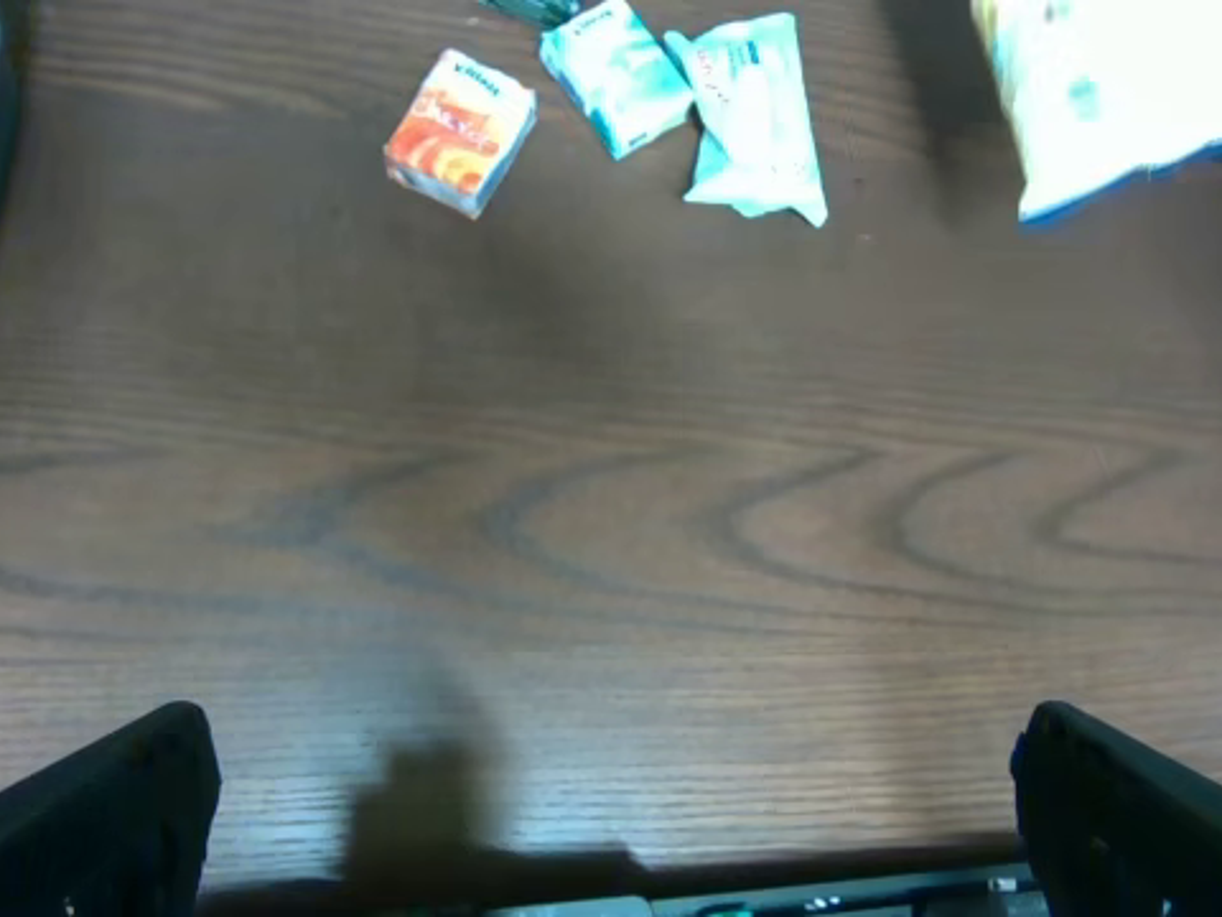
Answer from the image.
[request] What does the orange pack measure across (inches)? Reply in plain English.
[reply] Somewhere near 2.2 inches.
